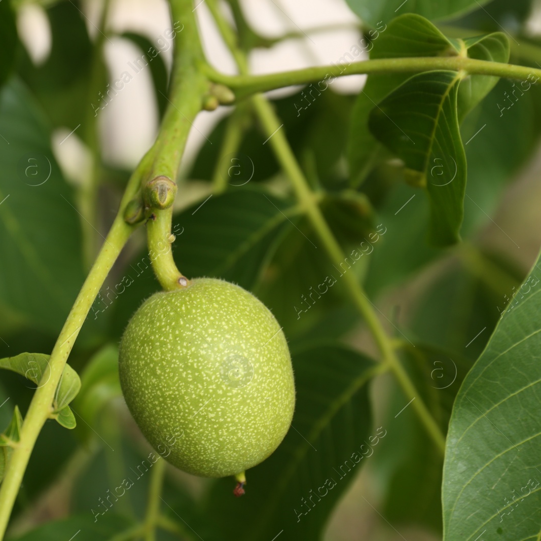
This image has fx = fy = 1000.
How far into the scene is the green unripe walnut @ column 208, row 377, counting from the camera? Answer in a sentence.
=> The camera is separated from the green unripe walnut @ column 208, row 377 by 20.9 cm.
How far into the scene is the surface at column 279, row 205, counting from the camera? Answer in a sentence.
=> The camera is separated from the surface at column 279, row 205 by 28.7 cm.
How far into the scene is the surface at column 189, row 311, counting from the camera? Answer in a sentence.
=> The camera is separated from the surface at column 189, row 311 by 21.4 cm.
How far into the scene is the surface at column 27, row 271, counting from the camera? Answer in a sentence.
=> The camera is separated from the surface at column 27, row 271 by 30.8 cm.
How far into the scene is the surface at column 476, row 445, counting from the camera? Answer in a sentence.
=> The camera is separated from the surface at column 476, row 445 by 21.1 cm.
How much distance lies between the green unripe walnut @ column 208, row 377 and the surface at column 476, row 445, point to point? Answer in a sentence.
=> The 3D distance between the green unripe walnut @ column 208, row 377 and the surface at column 476, row 445 comes to 5.8 cm.
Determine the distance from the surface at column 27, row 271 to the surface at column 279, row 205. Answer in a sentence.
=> A string stretched from the surface at column 27, row 271 to the surface at column 279, row 205 would measure 8.0 cm.
